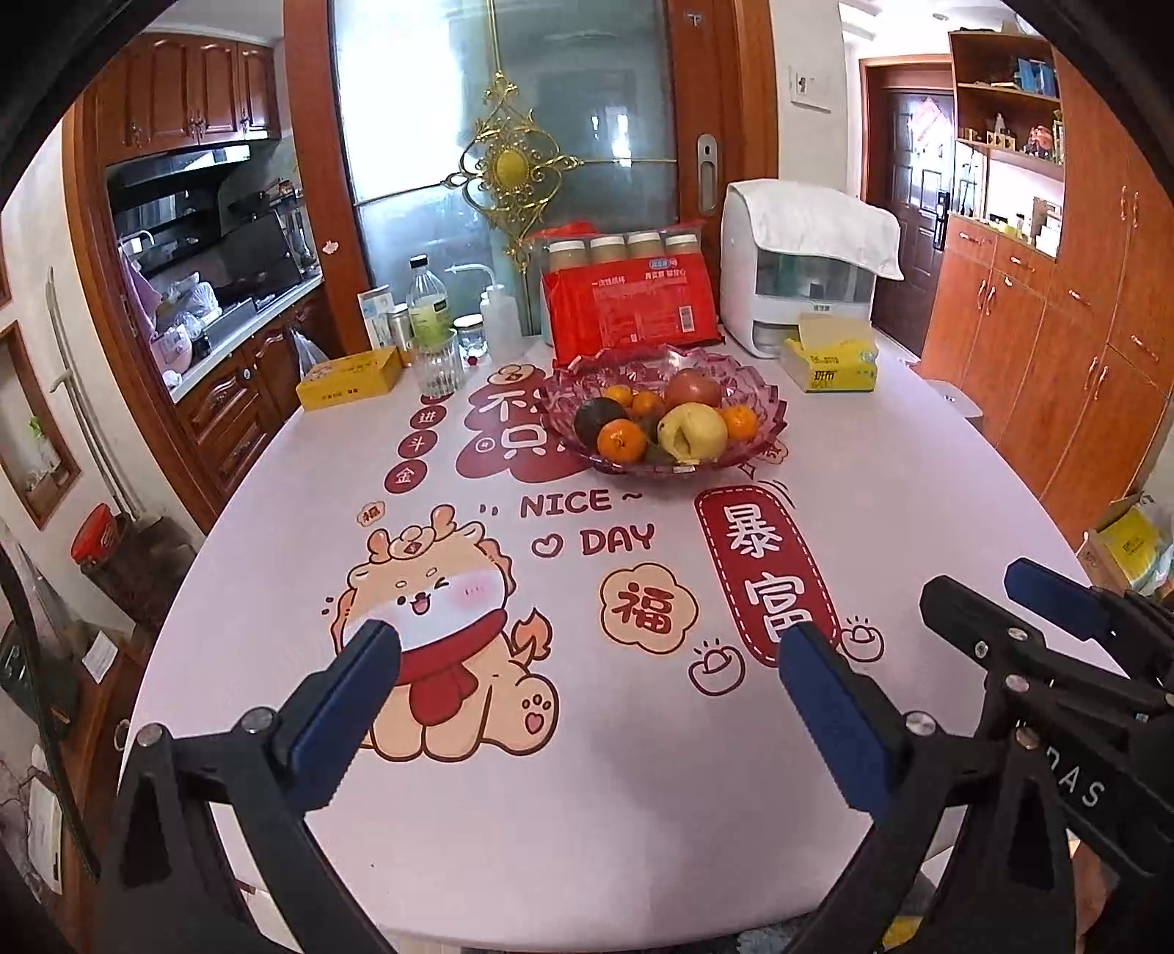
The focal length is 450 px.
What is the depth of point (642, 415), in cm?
53.2
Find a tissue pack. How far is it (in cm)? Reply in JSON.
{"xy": [833, 360], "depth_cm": 57.3}
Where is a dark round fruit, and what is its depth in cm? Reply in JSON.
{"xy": [596, 417], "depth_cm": 44.8}
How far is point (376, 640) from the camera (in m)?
0.10
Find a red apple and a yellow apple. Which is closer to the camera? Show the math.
Red apple: pixel (692, 386), depth ≈ 50.2 cm
Yellow apple: pixel (692, 431), depth ≈ 42.2 cm
Comparison: 42.2 < 50.2
Answer: yellow apple
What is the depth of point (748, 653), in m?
0.32
